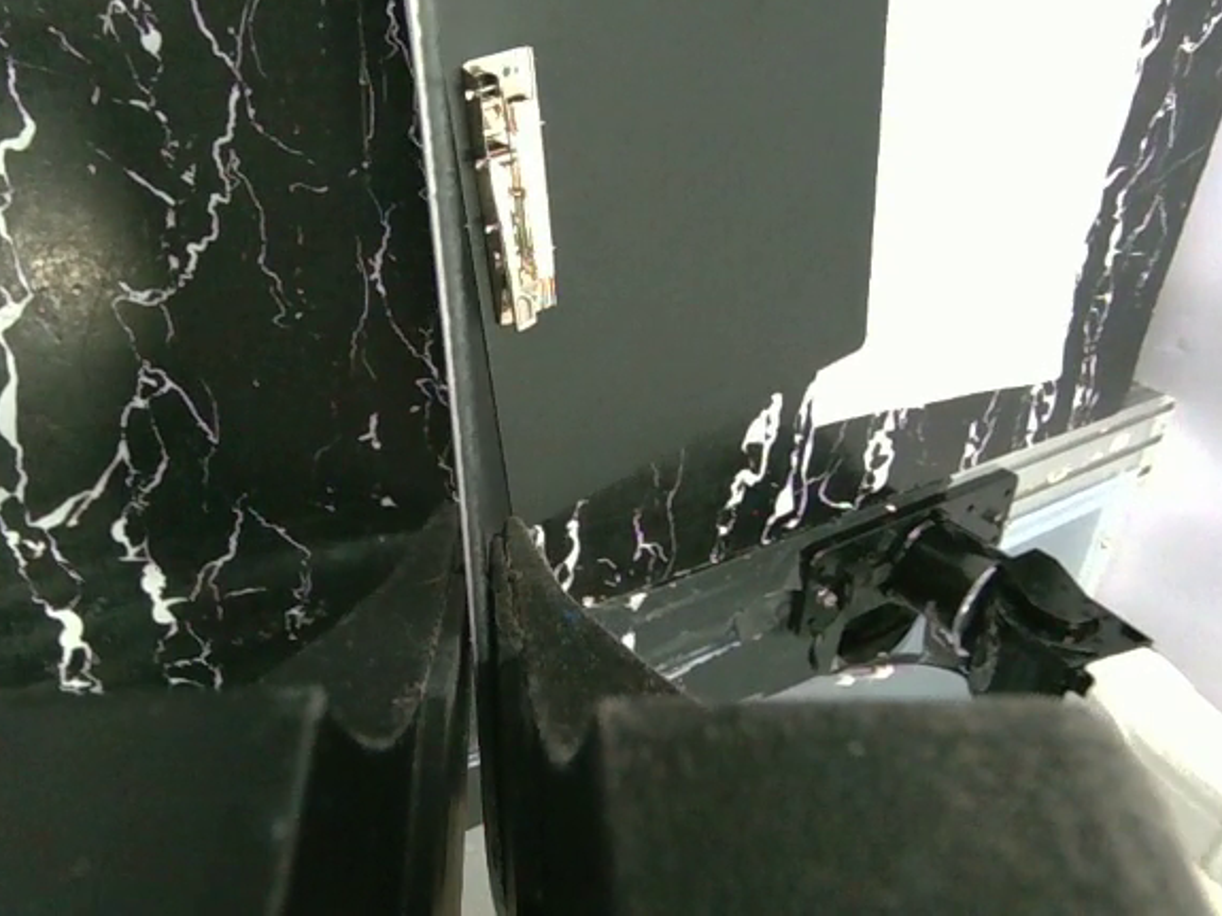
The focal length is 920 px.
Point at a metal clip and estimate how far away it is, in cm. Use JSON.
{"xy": [496, 75], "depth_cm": 33.2}
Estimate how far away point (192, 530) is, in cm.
34.9
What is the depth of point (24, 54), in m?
0.260
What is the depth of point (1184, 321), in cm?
68.5
